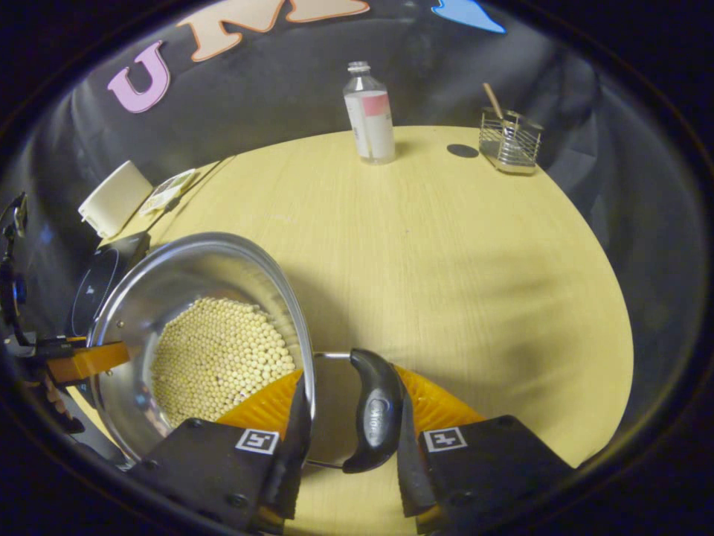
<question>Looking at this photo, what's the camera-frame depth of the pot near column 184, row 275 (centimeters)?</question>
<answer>19.7 cm</answer>
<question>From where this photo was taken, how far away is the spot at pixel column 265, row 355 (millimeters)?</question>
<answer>174 mm</answer>
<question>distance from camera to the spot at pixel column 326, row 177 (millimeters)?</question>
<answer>349 mm</answer>
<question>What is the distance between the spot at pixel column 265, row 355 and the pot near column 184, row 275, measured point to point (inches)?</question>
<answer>5.0 in</answer>
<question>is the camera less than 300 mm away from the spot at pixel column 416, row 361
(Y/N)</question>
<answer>Y</answer>
